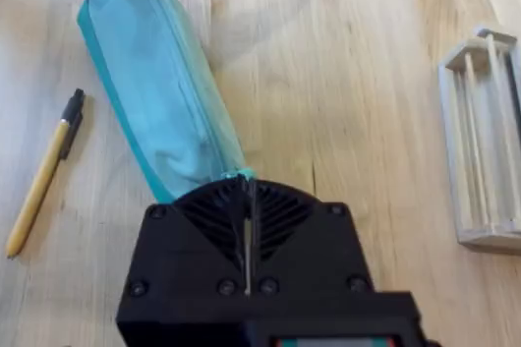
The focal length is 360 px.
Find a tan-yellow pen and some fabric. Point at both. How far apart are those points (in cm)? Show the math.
Tan-yellow pen: pixel (65, 134), depth ~ 30.7 cm
Fabric: pixel (135, 26), depth ~ 27.4 cm
Gap in the image plane ~ 10.6 cm
Depth gap = 30.7 - 27.4 = 3.3 cm
Straight-line distance = sqrt(gap in the image plane**2 + depth gap**2) = sqrt(10.6**2 + 3.3**2) = 11.1 cm
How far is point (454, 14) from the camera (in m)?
0.413
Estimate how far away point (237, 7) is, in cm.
38.1
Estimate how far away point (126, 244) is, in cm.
28.8
